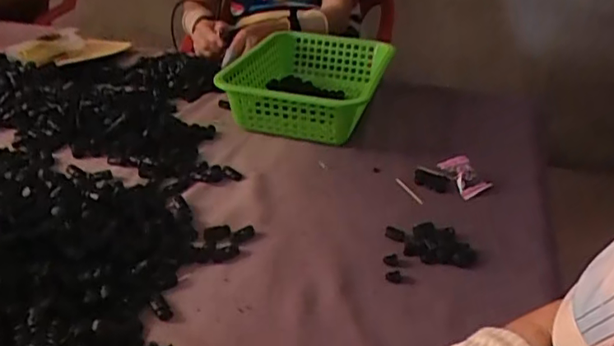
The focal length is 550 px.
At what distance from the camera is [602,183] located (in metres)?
1.510

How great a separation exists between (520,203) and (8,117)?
0.705m

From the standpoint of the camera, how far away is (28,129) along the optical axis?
2.496 feet

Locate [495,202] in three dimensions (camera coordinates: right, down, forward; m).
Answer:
(0.226, 0.035, 0.662)

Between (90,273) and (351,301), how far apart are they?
235 mm

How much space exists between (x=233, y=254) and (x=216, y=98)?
377 mm

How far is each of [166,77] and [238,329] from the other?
572 millimetres

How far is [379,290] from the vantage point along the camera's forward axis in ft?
1.736

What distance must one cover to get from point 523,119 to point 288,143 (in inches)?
20.64

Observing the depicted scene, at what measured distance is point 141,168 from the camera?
68.5 cm

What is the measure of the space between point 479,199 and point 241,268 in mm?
311

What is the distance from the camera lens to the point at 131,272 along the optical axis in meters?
0.504

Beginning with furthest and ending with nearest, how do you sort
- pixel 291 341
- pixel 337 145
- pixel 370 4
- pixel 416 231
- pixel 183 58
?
pixel 370 4 > pixel 183 58 > pixel 337 145 > pixel 416 231 > pixel 291 341

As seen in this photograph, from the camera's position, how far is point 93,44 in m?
1.069

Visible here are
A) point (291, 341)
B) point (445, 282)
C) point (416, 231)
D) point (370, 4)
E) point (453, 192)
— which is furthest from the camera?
point (370, 4)

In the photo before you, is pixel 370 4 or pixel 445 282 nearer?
pixel 445 282

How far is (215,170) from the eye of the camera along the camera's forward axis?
69.1cm

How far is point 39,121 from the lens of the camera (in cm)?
77.1

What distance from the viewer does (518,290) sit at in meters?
0.541

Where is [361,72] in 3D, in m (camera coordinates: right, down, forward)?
(0.098, -0.179, 0.994)

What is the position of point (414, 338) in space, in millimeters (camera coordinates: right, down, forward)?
(96, 147, 493)

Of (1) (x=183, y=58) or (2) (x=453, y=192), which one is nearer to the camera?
(2) (x=453, y=192)

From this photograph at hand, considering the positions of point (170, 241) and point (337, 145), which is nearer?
point (170, 241)
